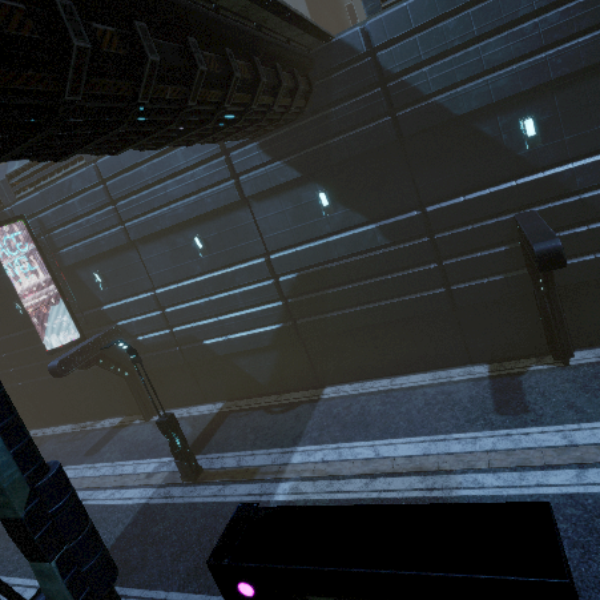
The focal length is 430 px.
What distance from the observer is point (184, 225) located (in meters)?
17.3

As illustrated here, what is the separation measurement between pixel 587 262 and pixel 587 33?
6.36m

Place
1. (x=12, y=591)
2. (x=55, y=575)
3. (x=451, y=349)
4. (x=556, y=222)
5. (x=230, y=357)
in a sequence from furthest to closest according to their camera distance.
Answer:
1. (x=230, y=357)
2. (x=451, y=349)
3. (x=556, y=222)
4. (x=12, y=591)
5. (x=55, y=575)

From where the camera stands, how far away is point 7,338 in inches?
928

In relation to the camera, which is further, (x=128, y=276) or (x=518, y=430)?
(x=128, y=276)

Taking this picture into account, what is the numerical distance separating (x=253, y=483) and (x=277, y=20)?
13.3 meters

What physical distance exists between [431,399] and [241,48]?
469 inches

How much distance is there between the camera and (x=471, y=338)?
1525 centimetres

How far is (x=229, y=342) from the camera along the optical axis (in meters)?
18.6

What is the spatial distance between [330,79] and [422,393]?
431 inches

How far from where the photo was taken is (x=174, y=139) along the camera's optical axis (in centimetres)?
902

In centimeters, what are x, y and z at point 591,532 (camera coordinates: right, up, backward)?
(566, -448, -883)

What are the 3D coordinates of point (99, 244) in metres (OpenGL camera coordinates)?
(-9.06, 2.57, -18.86)

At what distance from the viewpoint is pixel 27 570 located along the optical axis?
46.2 ft

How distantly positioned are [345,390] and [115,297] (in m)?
11.5

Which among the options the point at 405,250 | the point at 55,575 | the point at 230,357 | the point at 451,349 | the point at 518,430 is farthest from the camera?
the point at 230,357

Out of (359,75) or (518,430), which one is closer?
(518,430)

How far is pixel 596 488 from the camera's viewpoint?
31.5 ft

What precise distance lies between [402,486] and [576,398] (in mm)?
5471

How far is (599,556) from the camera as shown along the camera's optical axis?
8.40 metres

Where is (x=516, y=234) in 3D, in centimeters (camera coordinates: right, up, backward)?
(673, 207, -1323)

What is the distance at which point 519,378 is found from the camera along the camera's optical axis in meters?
13.9

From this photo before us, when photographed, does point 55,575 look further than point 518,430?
No
